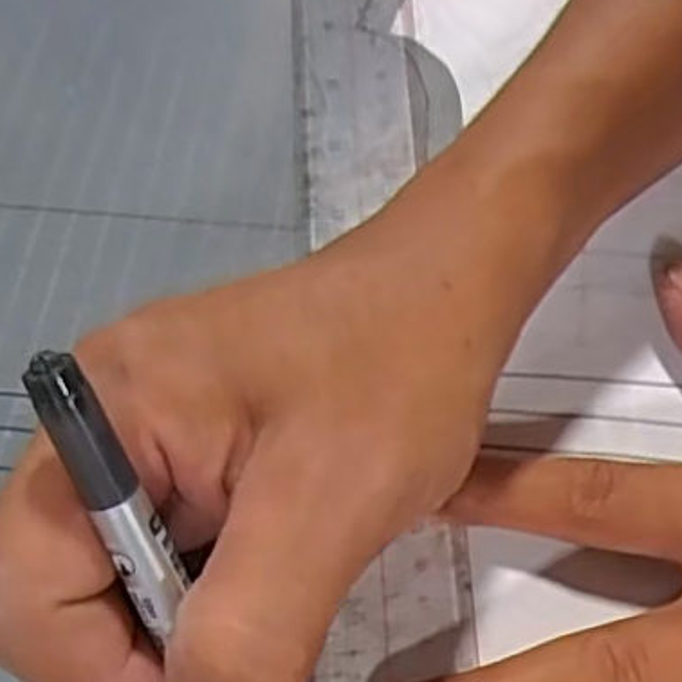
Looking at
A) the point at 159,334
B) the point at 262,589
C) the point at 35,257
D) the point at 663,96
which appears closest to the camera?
the point at 262,589

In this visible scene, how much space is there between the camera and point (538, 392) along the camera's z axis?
278 millimetres

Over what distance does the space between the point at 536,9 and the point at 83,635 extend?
0.288 metres

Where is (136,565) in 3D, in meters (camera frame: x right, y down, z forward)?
(-0.036, 0.039, 0.183)

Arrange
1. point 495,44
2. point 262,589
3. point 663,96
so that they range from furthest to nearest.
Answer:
point 495,44, point 663,96, point 262,589

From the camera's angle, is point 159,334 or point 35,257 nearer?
point 159,334

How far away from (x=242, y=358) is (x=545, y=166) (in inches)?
3.17

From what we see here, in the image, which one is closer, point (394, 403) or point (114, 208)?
point (394, 403)

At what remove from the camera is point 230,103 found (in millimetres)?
324

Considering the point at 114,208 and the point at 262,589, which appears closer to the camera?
the point at 262,589

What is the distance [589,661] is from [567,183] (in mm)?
103

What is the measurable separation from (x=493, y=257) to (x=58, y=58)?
0.184 m

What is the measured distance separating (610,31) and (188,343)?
0.126 m

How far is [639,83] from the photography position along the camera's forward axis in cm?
23.8

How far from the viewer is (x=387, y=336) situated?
0.656 ft

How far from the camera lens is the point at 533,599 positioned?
0.251 meters

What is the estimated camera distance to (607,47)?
240 mm

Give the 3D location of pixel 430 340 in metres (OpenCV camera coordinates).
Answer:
(0.017, 0.000, 0.203)

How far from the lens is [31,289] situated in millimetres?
301

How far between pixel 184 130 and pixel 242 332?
0.139 metres

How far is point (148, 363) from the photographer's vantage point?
0.192 m

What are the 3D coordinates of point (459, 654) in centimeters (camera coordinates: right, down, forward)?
(2.8, 7.4, 24.5)

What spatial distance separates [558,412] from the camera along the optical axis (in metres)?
0.276
